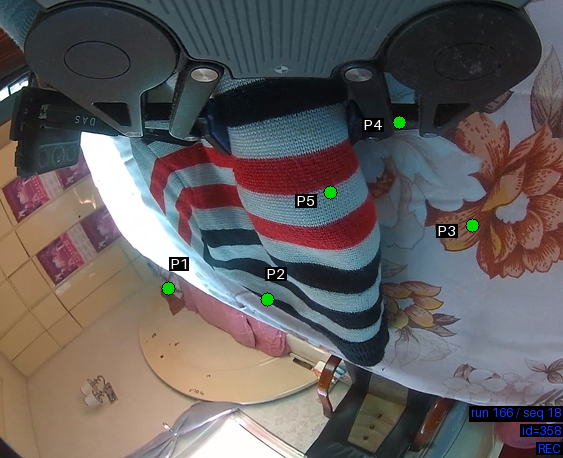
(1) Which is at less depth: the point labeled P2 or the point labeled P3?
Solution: The point labeled P3.
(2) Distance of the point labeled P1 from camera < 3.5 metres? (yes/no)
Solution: Yes.
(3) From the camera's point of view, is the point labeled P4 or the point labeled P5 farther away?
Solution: The point labeled P5.
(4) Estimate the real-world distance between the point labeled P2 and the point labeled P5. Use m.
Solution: About 0.162 metres.
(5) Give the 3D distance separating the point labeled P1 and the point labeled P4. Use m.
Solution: About 2.470 metres.
